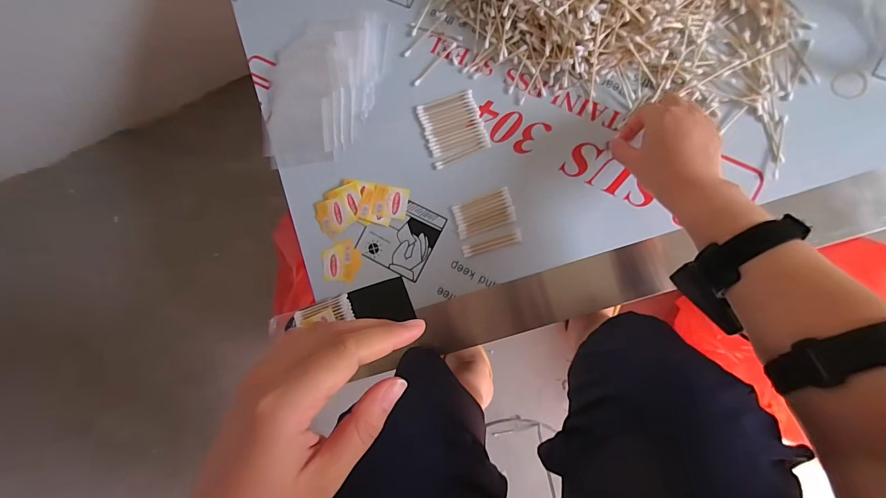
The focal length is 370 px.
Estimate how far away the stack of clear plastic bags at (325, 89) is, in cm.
49.0
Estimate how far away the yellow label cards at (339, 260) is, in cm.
48.2
